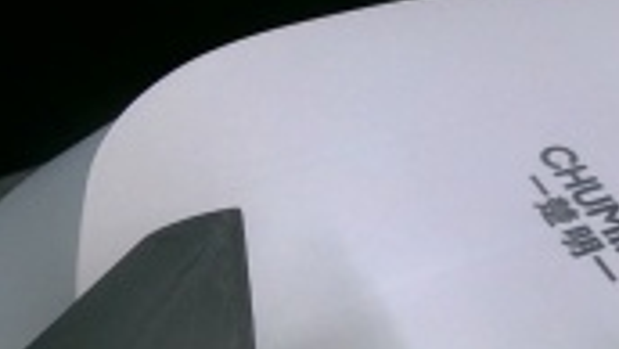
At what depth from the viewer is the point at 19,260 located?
0.15 m

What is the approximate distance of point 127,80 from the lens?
4.513 feet

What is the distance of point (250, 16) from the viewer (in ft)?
4.44

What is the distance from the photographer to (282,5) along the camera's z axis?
1362mm

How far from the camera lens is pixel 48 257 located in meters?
0.15

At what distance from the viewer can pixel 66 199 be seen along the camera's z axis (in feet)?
0.54

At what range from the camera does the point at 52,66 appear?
4.325ft

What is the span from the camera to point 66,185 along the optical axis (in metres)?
0.17
